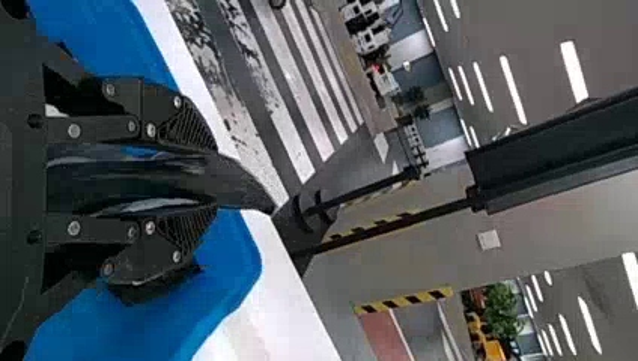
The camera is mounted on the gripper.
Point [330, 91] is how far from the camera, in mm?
4663
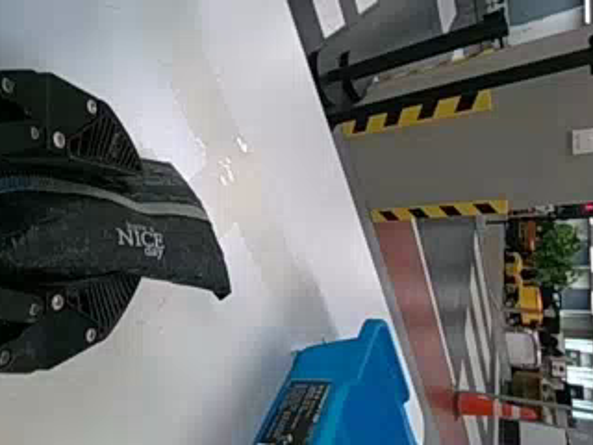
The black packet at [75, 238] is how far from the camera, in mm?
126
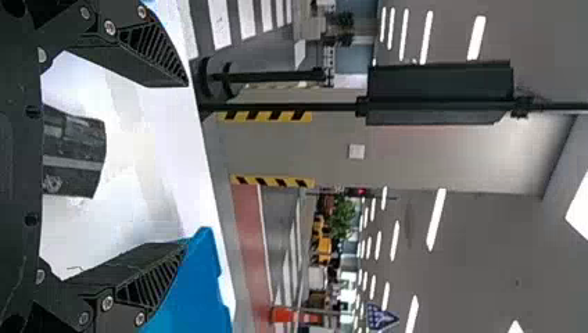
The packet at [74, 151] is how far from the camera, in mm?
268
